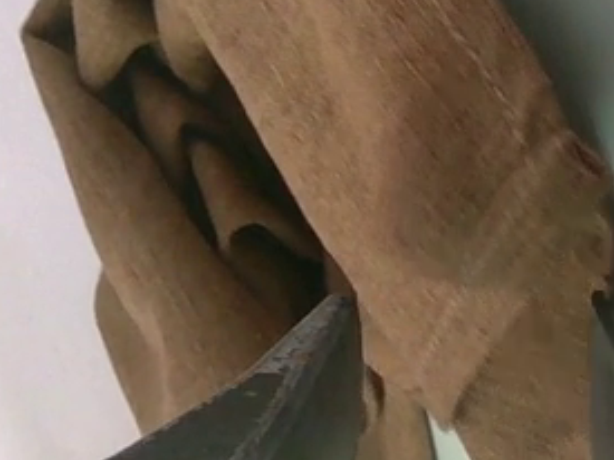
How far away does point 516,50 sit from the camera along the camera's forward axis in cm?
12.2

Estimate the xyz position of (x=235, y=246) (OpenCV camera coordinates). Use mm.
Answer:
(-17, 4, 253)

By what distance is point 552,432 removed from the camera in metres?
0.162

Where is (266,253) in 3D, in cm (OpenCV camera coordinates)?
(-0.9, 0.6, 25.6)

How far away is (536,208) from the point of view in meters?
0.132

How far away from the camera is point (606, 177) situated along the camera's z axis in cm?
12.5

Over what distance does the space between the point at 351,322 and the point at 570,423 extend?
0.047 meters

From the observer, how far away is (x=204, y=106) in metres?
0.263

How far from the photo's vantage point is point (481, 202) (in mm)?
138

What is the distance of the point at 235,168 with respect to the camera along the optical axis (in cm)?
25.8

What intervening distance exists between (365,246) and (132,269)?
0.369 ft

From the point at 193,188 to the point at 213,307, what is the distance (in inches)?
1.30

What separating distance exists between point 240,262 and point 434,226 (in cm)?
11.5

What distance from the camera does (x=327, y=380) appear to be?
11.4 cm

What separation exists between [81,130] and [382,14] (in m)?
0.156

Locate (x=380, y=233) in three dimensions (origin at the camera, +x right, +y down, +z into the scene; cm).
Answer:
(1.2, 0.0, 15.6)

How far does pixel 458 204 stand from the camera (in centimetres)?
14.2
